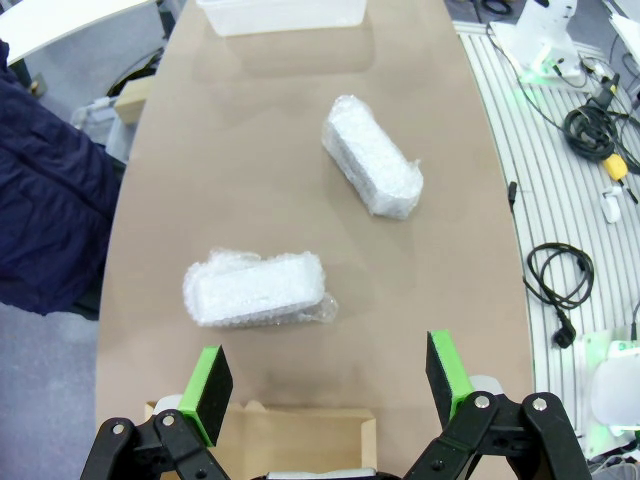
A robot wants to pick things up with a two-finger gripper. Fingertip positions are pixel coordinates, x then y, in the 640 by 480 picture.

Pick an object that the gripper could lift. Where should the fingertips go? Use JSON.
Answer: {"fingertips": [[254, 329], [257, 257]]}

